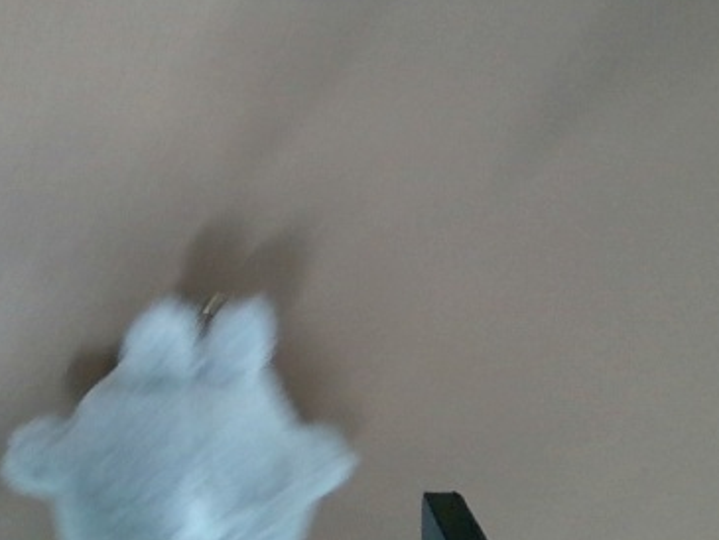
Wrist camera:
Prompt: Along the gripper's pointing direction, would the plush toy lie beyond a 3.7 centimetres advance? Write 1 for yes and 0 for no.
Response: 1

